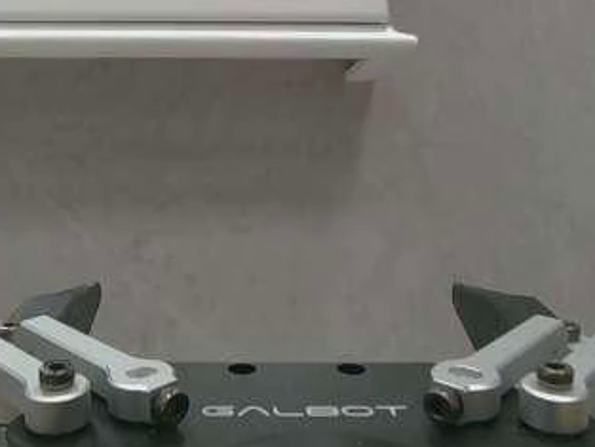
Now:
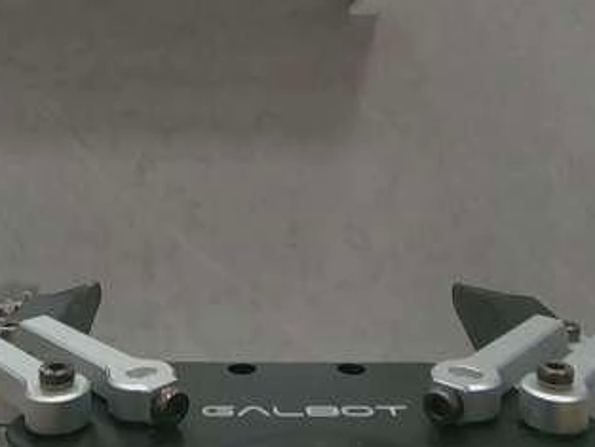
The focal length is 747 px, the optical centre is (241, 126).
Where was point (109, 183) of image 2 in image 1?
[104, 259]
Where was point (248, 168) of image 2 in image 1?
[245, 240]
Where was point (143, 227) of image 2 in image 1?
[140, 303]
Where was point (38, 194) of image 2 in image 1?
[32, 273]
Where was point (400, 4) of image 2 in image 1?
[396, 70]
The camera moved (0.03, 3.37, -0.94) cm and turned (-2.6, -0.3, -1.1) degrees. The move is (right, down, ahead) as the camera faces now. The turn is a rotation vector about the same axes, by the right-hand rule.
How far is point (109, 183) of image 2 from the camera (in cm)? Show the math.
Same point in image 1: (104, 259)
Lens distortion: small
Without the rotation = (104, 259) rotated by (2.6, 0.3, 1.1) degrees = (107, 222)
Shift in y = 222 - 183 = 39 px
Pixels from centre = 222 - 126 = 96 px
Depth = (focal length * move down - pixels from centre * move ahead) / shift = (747 * 3.37 - 96 * (-0.94)) / 39 = (2517.39 - (-90.24)) / 39 = 2607.63 / 39 = 66.9 cm
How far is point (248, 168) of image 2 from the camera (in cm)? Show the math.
Same point in image 1: (245, 240)
Lens distortion: small
Without the rotation = (245, 240) rotated by (2.6, 0.3, 1.1) degrees = (247, 206)
Shift in y = 206 - 168 = 38 px
Pixels from centre = 206 - 126 = 80 px
Depth = (focal length * move down - pixels from centre * move ahead) / shift = (747 * 3.37 - 80 * (-0.94)) / 38 = (2517.39 - (-75.2)) / 38 = 2592.59 / 38 = 68.2 cm
